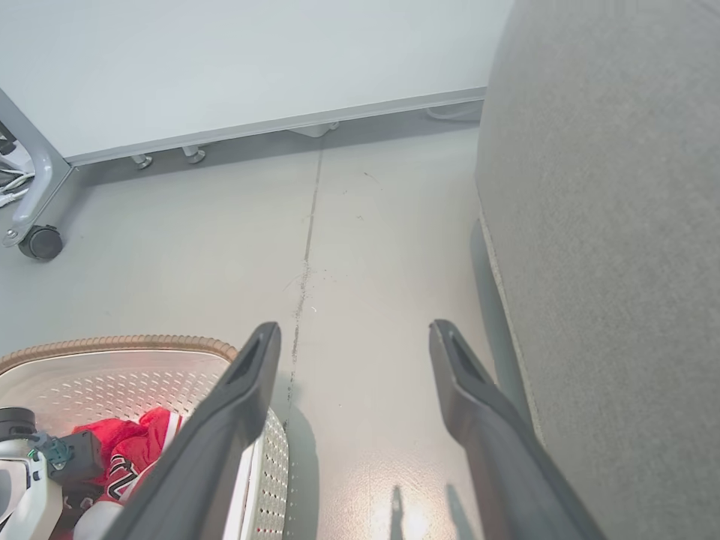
For the seat seen at (658, 224) versus the pale wheeled partition panel seen at (208, 59), closer to the camera is the seat.
The distance separating the seat seen at (658, 224) and the caster seen at (41, 243) is roughly 769 millimeters.
The camera's distance to the basket seen at (94, 346) comes out to 294 millimeters.
Given the surface at (538, 175) and the caster seen at (41, 243), the farther one from the lens is the caster seen at (41, 243).
The z-distance from the camera to the surface at (418, 481) is 339 millimeters.
The pale wheeled partition panel seen at (208, 59) lies at a distance from the basket seen at (94, 346) of about 425 millimeters.
